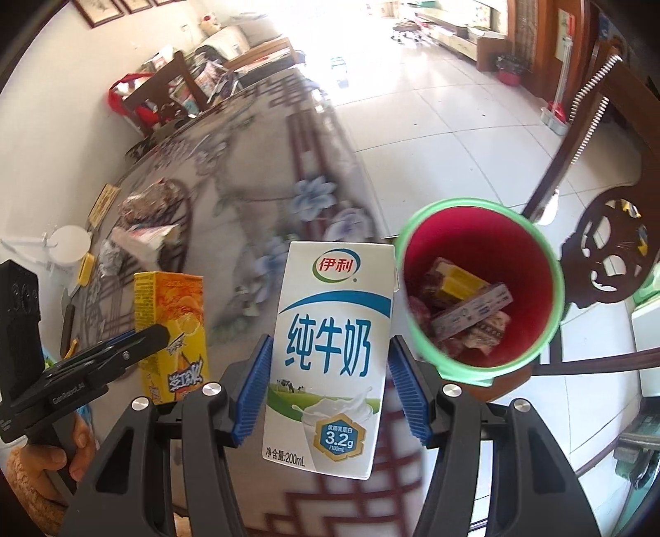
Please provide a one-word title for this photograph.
Grasping
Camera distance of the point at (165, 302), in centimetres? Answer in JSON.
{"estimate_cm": 15.7}
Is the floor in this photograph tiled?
Yes, the floor is covered with pale tiles.
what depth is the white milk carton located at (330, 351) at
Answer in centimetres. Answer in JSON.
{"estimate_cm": 10.1}
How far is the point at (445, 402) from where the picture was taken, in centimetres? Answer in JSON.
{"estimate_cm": 6.7}
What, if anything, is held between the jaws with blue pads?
A white milk carton
